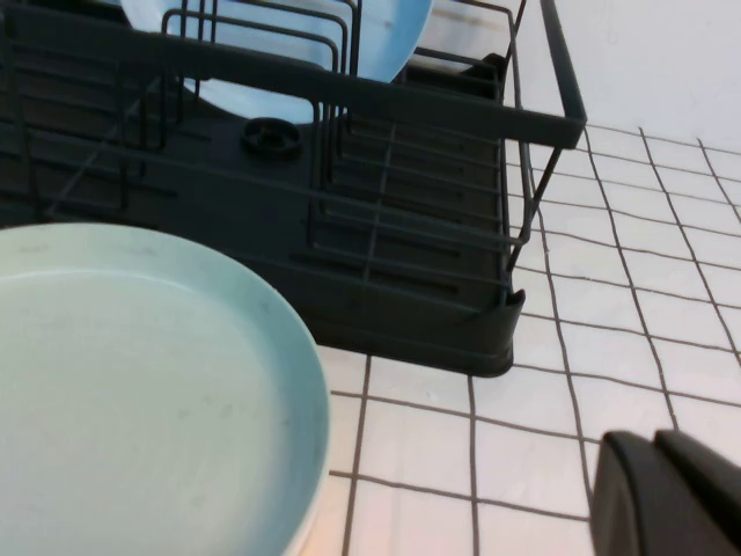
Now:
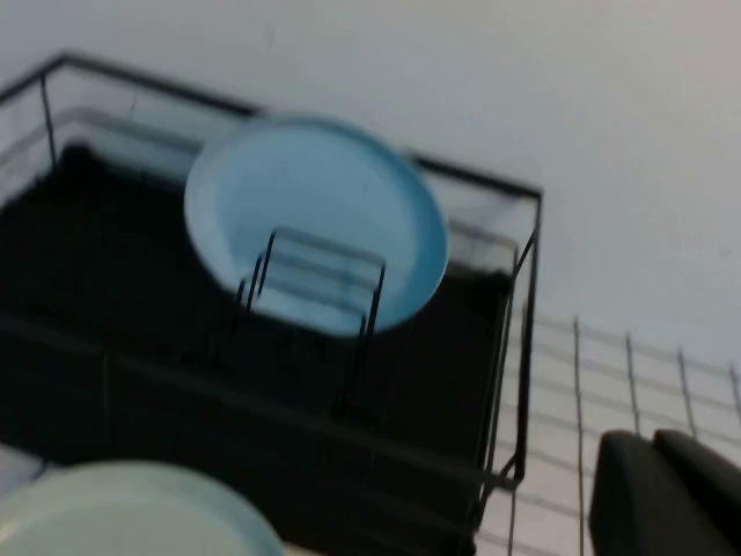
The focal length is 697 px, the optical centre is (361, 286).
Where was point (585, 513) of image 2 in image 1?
[635, 285]
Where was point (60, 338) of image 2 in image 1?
out of view
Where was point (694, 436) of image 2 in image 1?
[737, 213]
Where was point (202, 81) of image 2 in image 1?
out of view
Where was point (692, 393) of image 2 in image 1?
[725, 176]
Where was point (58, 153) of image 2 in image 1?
out of view
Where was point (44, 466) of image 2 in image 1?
out of view
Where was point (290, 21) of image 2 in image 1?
out of view
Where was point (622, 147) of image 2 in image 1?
out of view
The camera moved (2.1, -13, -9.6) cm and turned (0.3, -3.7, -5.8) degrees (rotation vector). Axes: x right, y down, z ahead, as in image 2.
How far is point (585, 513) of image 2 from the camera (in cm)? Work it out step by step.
Same point in image 1: (635, 285)
Lens distortion: small
Without the rotation = (635, 285) rotated by (-0.3, 3.7, 5.8) degrees = (687, 319)
Disparity in y = 319 - 513 = -194 px
Pixels from centre = 319 - 286 = 33 px
Depth = (focal length * move down - pixels from centre * move ahead) / disparity = (697 * (-13) - 33 * (-9.6)) / (-194) = (-9061 - (-316.8)) / (-194) = -8744.2 / (-194) = 45.1 cm
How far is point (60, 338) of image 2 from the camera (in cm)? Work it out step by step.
Same point in image 1: out of view, so can't triangulate
Depth ≈ 35.1 cm
